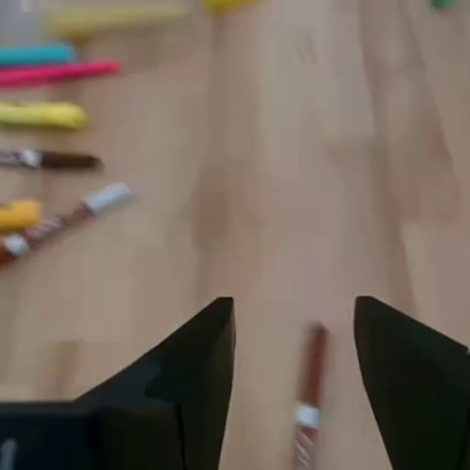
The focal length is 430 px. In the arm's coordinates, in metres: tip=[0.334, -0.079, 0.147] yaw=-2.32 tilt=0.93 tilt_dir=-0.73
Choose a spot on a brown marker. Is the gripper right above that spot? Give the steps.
Brown marker: pixel (307, 395)
Where the gripper would land: (288, 431)
Error right in the picture ≈ 0.012 m
Error up in the picture ≈ 0.018 m
Picture right, in the arm's axes = (cos(yaw), sin(yaw)) = (cos(-2.32), sin(-2.32)) = (-0.681, -0.732)
Picture up, in the arm's axes = (-sin(yaw), cos(yaw)) = (0.732, -0.681)
Move = error right × picture right + error up × picture up = 0.012 × (-0.681, -0.732) + 0.018 × (0.732, -0.681) = (0.005, -0.021) m
Goal = tip + move = (0.334, -0.079) + (0.005, -0.021) = (0.339, -0.100) m
Length of the move = √(0.005² + (-0.021)²) = 0.022 m
Lined up (within 0.02 m)? 0.022 ≥ 0.02, so no
